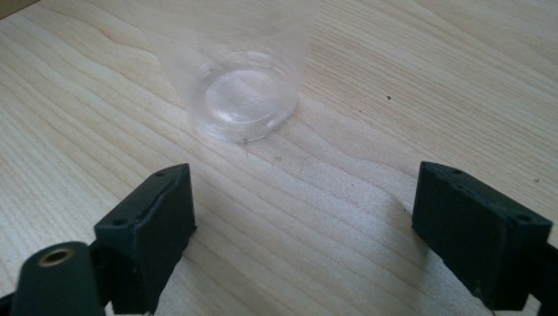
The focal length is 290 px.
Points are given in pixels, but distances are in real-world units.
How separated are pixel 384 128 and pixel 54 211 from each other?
132 mm

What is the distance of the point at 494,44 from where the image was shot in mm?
147

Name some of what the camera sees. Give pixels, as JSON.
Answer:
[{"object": "cup", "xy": [240, 86]}]

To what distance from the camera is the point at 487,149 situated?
4.56 inches

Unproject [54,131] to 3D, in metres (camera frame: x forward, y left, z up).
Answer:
(0.121, 0.095, 0.011)

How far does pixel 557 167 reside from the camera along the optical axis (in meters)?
0.11

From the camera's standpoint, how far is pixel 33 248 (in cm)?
9.8

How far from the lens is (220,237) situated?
99 millimetres

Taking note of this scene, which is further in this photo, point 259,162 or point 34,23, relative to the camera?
point 34,23

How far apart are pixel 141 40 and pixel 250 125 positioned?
8.5cm

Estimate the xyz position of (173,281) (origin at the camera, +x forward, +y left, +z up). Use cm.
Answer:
(9.2, 3.4, -4.0)

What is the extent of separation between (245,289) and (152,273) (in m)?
0.04

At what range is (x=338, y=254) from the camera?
0.315ft

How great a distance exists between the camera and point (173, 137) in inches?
4.69

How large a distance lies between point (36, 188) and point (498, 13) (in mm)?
239

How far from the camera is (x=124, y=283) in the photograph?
59 millimetres

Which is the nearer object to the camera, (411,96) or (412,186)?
(412,186)

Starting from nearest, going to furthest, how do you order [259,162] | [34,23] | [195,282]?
[195,282] < [259,162] < [34,23]
